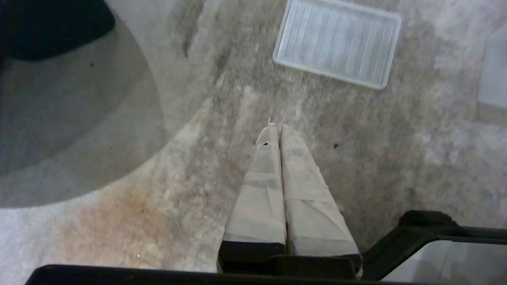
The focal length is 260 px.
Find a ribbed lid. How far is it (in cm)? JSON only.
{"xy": [337, 41], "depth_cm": 60.4}
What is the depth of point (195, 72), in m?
0.611
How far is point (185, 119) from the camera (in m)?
0.605
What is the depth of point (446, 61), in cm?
59.7
